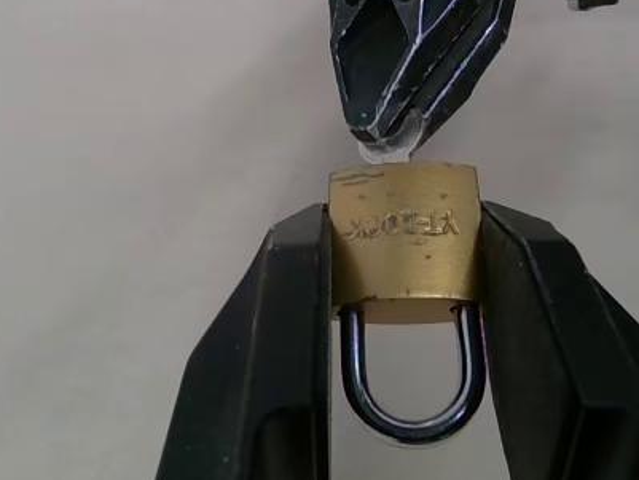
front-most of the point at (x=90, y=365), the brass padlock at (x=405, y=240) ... brass padlock at (x=405, y=240)
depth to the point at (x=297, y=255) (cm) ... 8.1
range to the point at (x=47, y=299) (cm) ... 19.3
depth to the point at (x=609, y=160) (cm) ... 21.0
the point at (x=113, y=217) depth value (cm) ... 20.8
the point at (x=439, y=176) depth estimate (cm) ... 8.9
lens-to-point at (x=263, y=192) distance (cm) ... 21.0
